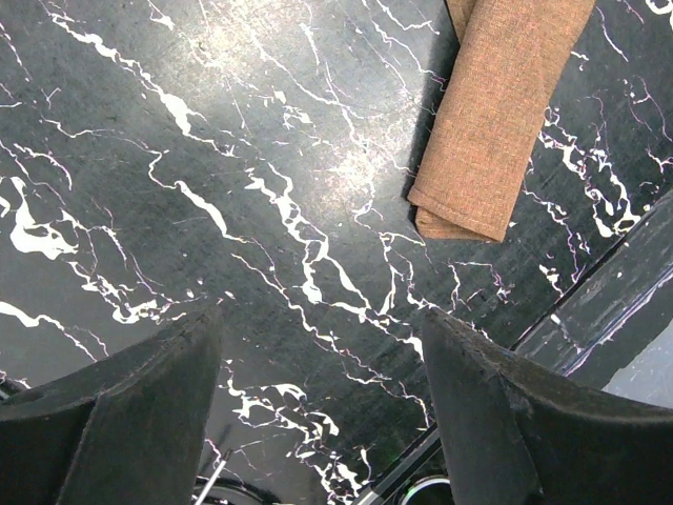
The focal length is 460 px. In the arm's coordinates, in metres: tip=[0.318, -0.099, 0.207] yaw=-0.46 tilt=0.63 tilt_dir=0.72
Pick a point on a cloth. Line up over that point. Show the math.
Cloth: pixel (519, 34)
Where the gripper would land: (252, 204)
Gap right in the picture ≈ 0.176 m
Gap up in the picture ≈ 0.113 m
Picture right, in the arm's axes = (cos(yaw), sin(yaw)) = (cos(-0.46), sin(-0.46)) = (0.896, -0.444)
Picture up, in the arm's axes = (-sin(yaw), cos(yaw)) = (0.444, 0.896)
Move = gap right × picture right + gap up × picture up = 0.176 × (0.896, -0.444) + 0.113 × (0.444, 0.896) = (0.208, 0.023) m
Target = tip + move = (0.318, -0.099) + (0.208, 0.023) = (0.526, -0.076) m
Length of the move = √(0.208² + 0.023²) = 0.209 m
Already lined up (within 0.02 m)? 0.209 ≥ 0.02, so no
